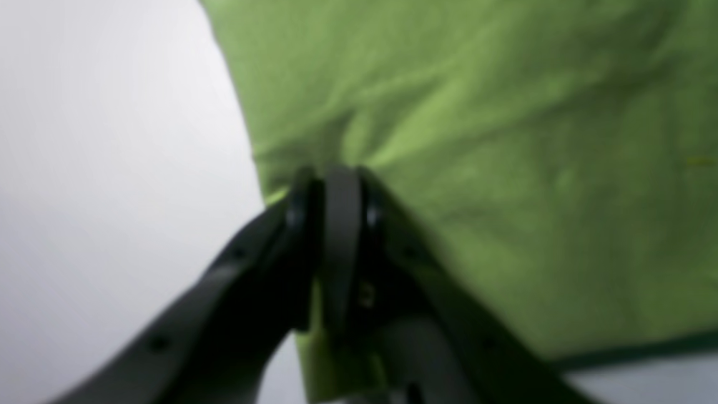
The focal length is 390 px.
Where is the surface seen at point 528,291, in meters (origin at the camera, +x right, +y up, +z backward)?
(0.045, -0.024, -0.106)

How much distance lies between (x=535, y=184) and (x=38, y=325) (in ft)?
0.675

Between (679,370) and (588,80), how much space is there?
8.1 centimetres

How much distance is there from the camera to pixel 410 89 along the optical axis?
11.8 cm

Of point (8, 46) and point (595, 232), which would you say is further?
point (8, 46)

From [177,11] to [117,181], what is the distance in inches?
2.86

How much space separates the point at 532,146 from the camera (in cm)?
10.8

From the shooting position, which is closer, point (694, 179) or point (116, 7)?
point (694, 179)

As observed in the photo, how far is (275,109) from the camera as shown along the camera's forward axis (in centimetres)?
12.5

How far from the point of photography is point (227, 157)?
143 mm

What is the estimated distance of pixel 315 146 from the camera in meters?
0.122

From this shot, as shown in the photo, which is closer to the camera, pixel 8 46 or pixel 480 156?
pixel 480 156

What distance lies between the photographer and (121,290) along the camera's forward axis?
5.90 inches

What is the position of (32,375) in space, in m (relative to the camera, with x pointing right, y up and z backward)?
(-0.147, -0.078, -0.159)

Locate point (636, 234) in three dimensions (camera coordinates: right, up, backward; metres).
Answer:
(0.071, -0.009, -0.105)

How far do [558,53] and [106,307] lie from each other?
0.606ft

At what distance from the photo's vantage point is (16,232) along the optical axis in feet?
0.548

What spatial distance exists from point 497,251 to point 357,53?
0.240 feet

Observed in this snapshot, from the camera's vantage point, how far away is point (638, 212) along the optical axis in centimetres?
10.6

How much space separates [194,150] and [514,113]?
0.366 ft

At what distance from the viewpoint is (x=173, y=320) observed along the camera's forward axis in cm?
6.3
